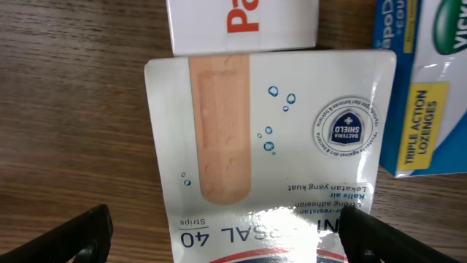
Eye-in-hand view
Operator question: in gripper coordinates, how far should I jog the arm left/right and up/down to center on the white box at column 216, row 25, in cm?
Left 0.5cm, up 7.0cm.
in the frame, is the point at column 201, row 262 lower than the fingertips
Yes.
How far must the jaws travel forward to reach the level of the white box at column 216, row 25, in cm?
Approx. 1.9cm.
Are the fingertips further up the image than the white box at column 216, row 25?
No.
